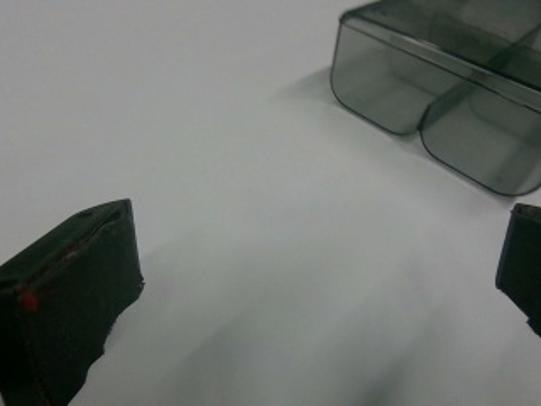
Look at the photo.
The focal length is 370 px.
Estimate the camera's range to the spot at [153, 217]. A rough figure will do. ~15cm
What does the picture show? It shows a tinted, see-through compartmented container on a white surface, with a gripper's dark fingers at the edges of the view.
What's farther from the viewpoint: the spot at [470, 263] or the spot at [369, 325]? the spot at [470, 263]
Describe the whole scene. A translucent, grey-green container with rounded compartments sits on a plain white surface, partly cut off at the upper right. Two dark gripper fingers reach in from the lower left and the right edge, with nothing between them. Soft shadows fall across the surface.
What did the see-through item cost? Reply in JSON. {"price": null, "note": "The price can't be told from the photo."}
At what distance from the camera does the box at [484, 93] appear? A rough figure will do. ~15cm
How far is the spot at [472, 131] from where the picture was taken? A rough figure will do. ~16cm
